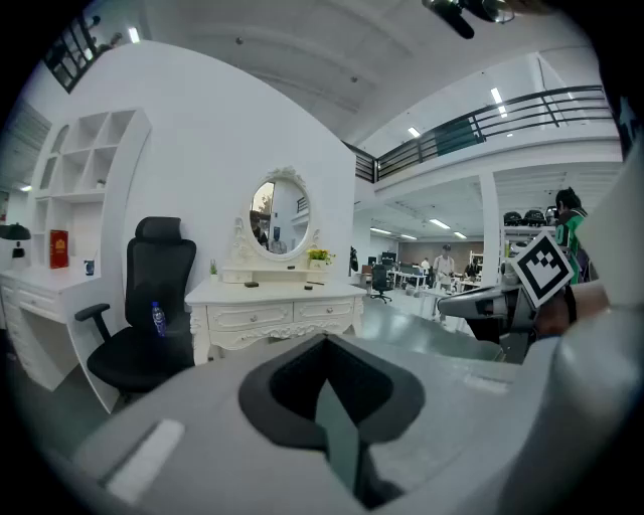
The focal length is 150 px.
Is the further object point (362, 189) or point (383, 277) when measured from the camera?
point (383, 277)

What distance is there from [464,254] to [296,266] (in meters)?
6.529

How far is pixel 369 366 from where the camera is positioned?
6.4cm

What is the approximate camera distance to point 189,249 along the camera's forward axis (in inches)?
30.01

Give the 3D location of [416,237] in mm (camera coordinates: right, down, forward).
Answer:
(3466, -808, 5181)

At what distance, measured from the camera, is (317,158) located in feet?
3.895

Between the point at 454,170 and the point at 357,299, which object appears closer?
the point at 357,299

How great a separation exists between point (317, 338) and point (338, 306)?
2.621 feet

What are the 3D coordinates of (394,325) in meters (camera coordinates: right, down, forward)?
(1.228, 1.147, 2.369)

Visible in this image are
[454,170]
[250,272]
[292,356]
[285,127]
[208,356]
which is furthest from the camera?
[454,170]

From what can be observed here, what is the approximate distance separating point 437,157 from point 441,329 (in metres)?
3.046

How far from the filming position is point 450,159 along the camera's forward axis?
180.1cm

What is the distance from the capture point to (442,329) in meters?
2.138

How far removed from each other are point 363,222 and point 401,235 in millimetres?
1667

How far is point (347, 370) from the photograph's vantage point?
77 millimetres

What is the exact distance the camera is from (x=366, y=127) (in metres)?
3.224

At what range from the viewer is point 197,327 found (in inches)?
19.98
